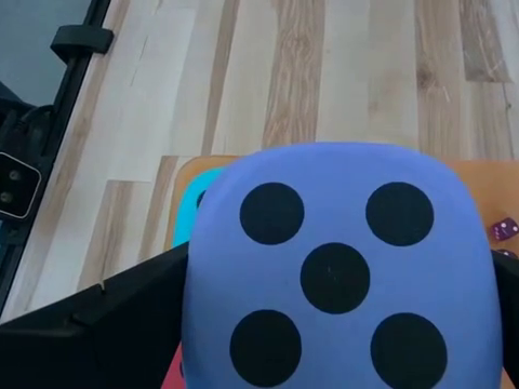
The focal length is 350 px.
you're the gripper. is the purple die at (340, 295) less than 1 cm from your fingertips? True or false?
False
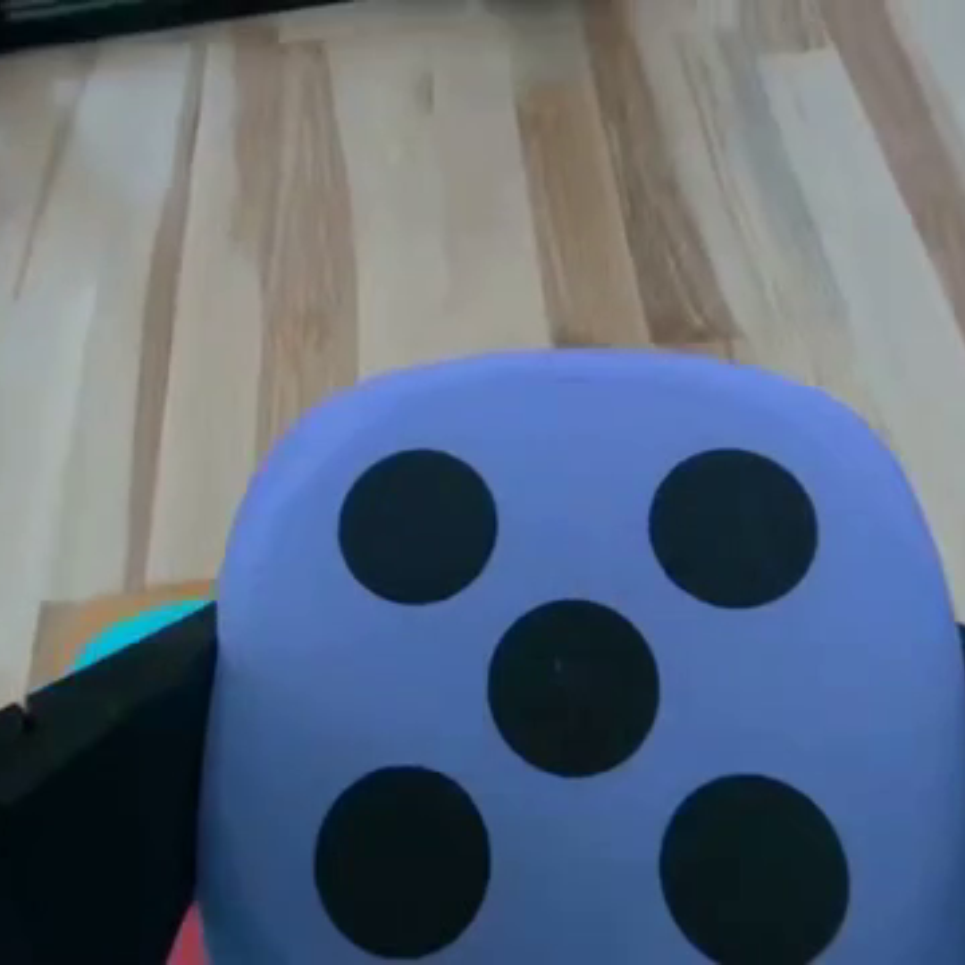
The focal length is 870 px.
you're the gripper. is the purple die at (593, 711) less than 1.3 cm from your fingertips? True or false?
False
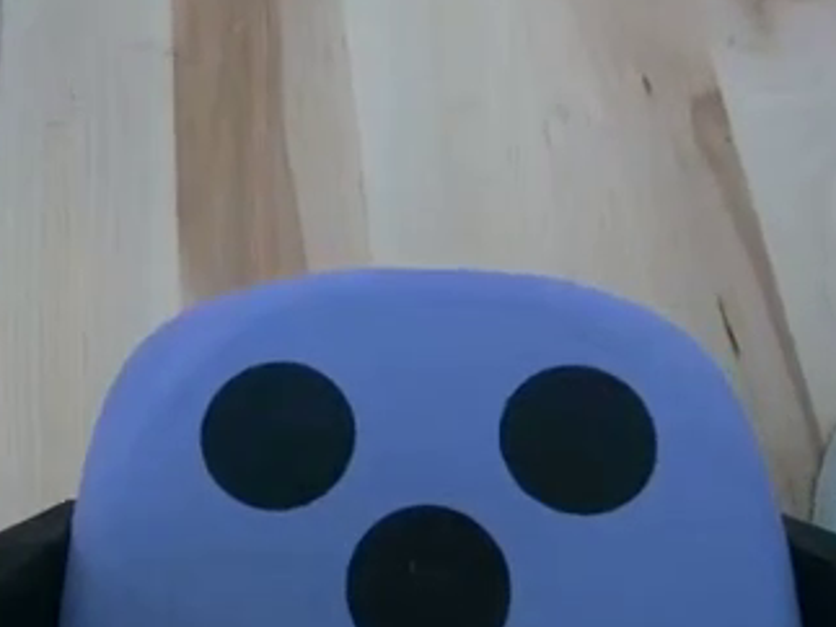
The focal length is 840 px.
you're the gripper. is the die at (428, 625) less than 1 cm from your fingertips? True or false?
False
